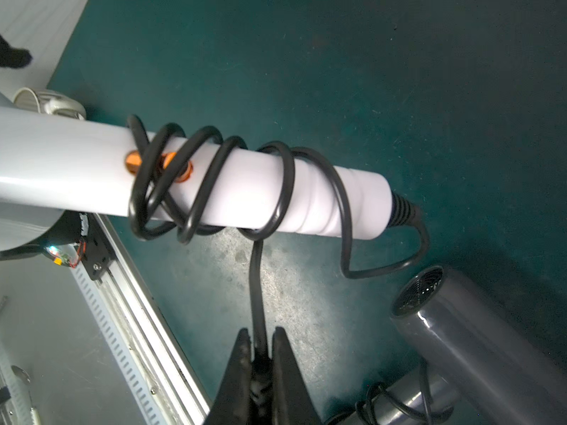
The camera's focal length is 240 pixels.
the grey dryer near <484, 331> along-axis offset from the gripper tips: 64 mm
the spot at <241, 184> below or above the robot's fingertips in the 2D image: above
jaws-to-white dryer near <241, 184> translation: left: 8 mm, up: 52 mm, forward: 30 mm
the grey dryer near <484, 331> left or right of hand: right
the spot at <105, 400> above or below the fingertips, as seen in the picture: below
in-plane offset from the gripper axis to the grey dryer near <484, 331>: right: 173 mm, down: 75 mm
